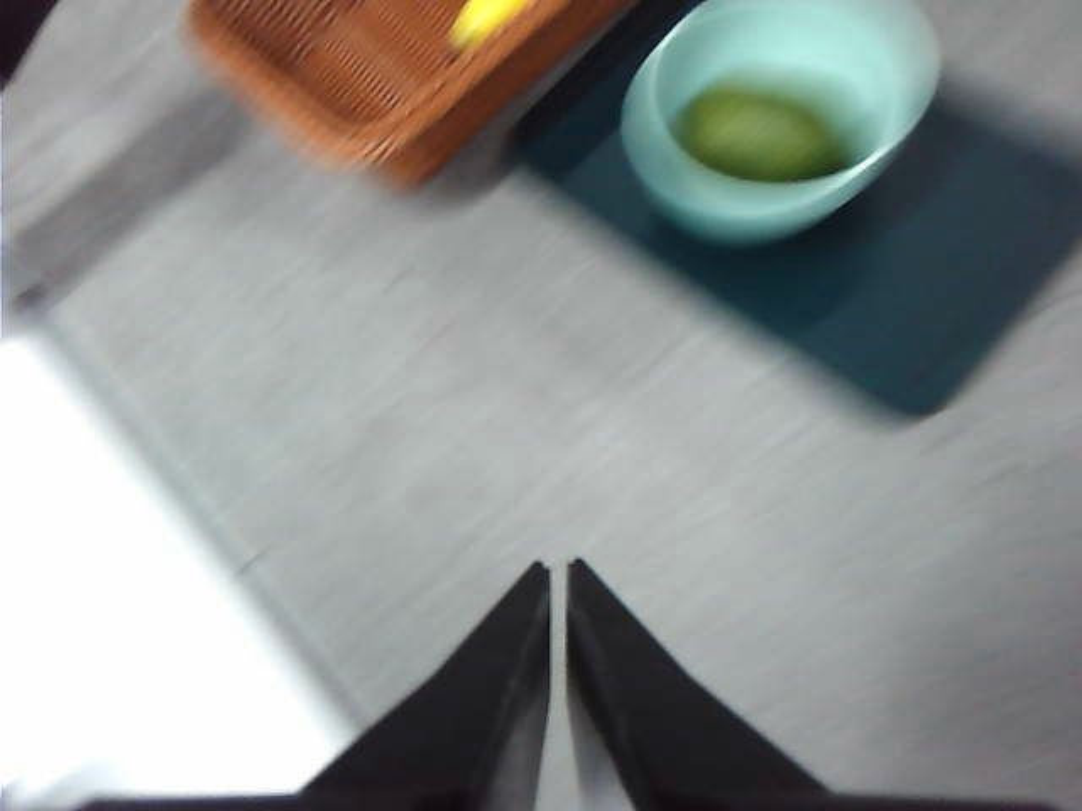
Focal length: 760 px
Q: Tell me the coordinates of the avocado in the camera's frame of reference, where the axes are x right, y down, z forward, in cm.
A: (9.1, -11.9, 33.9)
